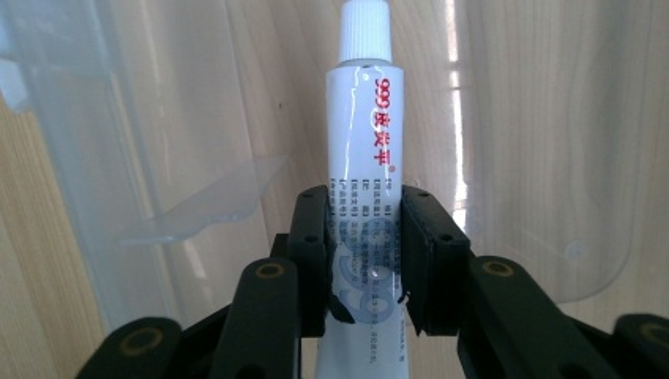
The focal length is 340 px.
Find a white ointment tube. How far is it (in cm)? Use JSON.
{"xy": [363, 166], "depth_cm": 9.1}
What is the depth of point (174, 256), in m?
0.16
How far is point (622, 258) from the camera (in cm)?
16.8
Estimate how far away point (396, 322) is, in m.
0.09
